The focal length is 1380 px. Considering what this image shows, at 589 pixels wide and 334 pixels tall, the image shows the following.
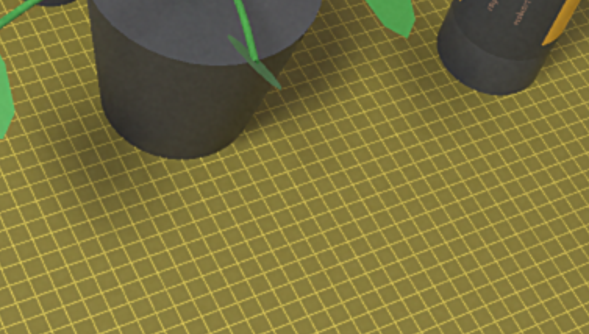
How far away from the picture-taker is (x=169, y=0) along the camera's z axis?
30.38 inches

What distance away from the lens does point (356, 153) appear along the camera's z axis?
89.7 centimetres

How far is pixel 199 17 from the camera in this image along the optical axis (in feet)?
2.523

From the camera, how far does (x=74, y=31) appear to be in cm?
90.6

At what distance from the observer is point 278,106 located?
2.969 ft
